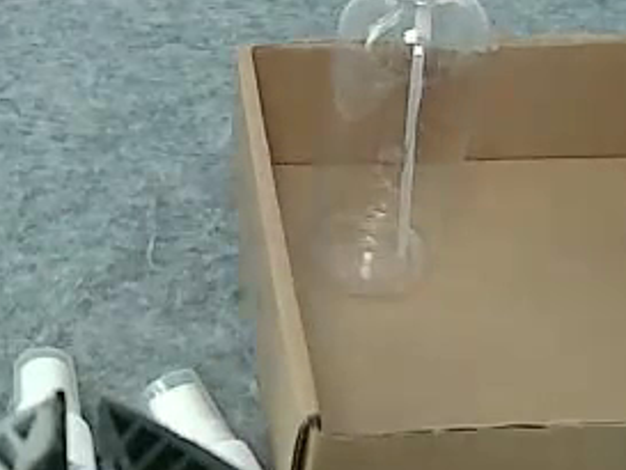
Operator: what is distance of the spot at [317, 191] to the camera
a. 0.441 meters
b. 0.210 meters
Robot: a
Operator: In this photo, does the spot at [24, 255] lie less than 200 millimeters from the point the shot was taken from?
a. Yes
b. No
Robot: b
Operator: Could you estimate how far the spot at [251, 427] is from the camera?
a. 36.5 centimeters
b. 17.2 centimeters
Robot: a
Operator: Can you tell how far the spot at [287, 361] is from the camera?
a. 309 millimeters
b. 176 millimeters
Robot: a
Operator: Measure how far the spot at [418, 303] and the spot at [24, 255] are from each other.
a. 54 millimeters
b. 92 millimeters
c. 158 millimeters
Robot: c
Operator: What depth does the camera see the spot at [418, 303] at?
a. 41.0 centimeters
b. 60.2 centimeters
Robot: a
